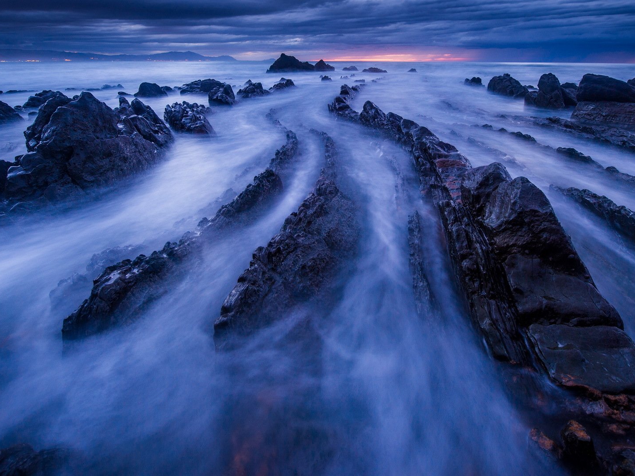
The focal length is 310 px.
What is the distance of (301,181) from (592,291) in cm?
644

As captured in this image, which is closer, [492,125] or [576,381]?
[576,381]

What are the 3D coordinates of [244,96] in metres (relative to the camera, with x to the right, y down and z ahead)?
(-5.57, -11.11, 24.57)

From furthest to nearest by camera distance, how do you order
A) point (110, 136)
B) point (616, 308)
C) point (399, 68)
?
point (399, 68) > point (110, 136) > point (616, 308)

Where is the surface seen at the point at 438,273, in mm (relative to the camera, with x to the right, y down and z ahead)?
(1997, 587, 4863)

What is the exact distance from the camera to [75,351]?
4.10 meters

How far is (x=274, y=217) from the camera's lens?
6.61 m

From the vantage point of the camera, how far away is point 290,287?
4.33 metres

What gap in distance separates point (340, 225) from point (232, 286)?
83.5 inches

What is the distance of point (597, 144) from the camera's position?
10482mm

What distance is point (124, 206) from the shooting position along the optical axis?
7755mm

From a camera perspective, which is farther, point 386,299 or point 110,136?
point 110,136

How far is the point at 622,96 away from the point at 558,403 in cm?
1862

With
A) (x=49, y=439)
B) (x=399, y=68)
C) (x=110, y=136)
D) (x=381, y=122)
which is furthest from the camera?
(x=399, y=68)

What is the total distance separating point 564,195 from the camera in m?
6.82

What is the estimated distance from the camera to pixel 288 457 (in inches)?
113

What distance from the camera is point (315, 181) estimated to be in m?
8.15

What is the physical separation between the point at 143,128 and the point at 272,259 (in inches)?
376

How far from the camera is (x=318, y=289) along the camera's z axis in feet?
14.8

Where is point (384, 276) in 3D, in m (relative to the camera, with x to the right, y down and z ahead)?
(1.12, 0.63, 4.95)

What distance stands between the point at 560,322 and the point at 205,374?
13.3 feet

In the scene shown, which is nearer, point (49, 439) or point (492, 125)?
point (49, 439)

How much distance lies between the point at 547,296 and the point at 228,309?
3.81 metres
